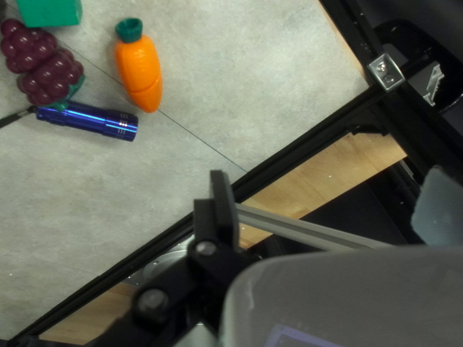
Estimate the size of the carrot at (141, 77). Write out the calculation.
Physical span ≈ 7.8 cm
Edge pixels: (125, 19), (152, 112)
Span in pixels = √((152 − 125)² + (112 − 19)²) = 97 px
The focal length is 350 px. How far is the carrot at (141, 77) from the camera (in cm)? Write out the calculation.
Distance from the camera = focal length × physical span ÷ span in pixels = 350 × 7.8 ÷ 97 = 28.1 cm
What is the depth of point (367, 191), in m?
0.592
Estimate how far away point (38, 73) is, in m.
0.251
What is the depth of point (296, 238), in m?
0.349
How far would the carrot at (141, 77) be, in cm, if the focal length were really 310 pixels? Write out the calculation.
Distance from the camera = focal length × physical span ÷ span in pixels = 310 × 7.8 ÷ 97 = 24.9 cm
